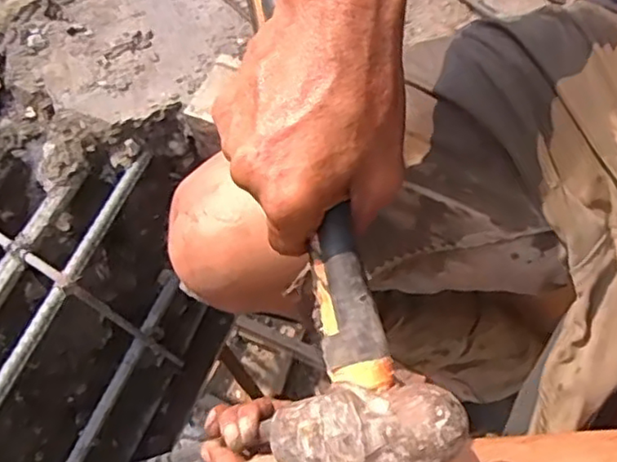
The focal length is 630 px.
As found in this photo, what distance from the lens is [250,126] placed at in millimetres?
290

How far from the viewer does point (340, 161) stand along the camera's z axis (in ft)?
0.92

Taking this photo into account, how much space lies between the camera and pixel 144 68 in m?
0.56

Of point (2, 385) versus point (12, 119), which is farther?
point (12, 119)

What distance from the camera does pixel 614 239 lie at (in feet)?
1.22

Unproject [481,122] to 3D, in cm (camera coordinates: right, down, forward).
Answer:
(10.7, -6.7, 38.3)

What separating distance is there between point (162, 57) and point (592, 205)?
38.1 cm

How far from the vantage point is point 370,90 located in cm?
27.8

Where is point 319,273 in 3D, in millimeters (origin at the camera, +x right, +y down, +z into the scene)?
(5, 19, 304)

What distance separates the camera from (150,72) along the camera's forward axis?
553 millimetres

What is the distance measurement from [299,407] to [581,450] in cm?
13.6

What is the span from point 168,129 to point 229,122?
0.26m

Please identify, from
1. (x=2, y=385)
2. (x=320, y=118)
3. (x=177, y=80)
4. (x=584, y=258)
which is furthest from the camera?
(x=177, y=80)

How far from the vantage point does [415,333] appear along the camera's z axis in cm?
53.6

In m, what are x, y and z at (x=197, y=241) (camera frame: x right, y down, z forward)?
(-0.072, 0.006, 0.415)

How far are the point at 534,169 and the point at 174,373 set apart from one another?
0.55m

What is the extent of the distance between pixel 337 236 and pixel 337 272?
17mm

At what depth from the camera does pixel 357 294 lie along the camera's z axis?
294mm

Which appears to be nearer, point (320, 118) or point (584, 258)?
point (320, 118)

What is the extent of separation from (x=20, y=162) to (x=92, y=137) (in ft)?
0.28

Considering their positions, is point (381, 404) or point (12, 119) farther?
point (12, 119)

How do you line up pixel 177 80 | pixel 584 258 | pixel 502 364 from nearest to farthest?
pixel 584 258 < pixel 177 80 < pixel 502 364

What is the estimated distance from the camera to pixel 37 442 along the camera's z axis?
697 millimetres
